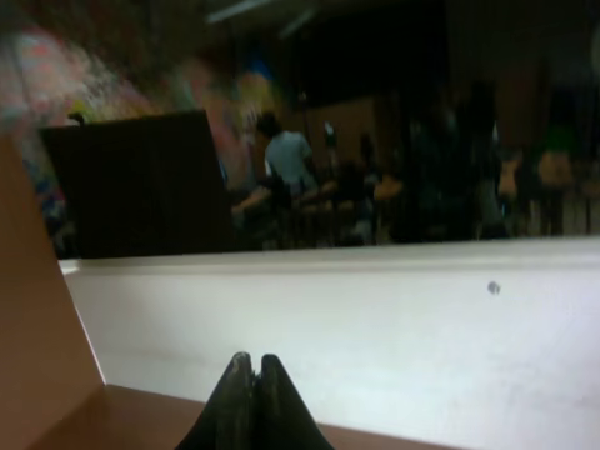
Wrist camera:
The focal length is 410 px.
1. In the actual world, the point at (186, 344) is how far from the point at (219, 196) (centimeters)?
approx. 80 centimeters
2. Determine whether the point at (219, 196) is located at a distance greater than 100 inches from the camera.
nope
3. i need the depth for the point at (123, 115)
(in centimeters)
approx. 299 centimeters
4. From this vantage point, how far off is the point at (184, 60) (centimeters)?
approx. 346 centimeters
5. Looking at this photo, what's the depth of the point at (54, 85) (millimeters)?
approx. 2542 millimeters
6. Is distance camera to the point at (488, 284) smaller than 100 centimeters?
yep
